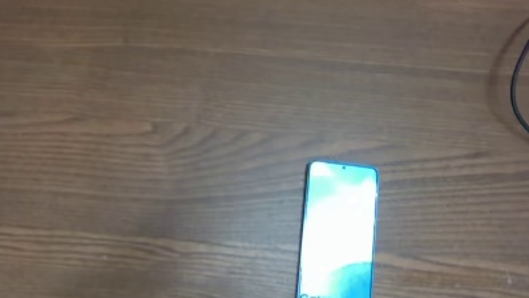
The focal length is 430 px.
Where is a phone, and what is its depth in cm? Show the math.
Location: (342, 184)
Edge pixels: (302, 236), (373, 241)
Apparent size = √((373 − 302)² + (241 − 236)²) = 71 px
Real size ≈ 7.4 cm
Depth = focal length × real size ÷ apparent size = 430 × 7.4 ÷ 71 = 44.8 cm
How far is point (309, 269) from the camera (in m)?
0.440
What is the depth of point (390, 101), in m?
0.480
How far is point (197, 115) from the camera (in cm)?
46.6
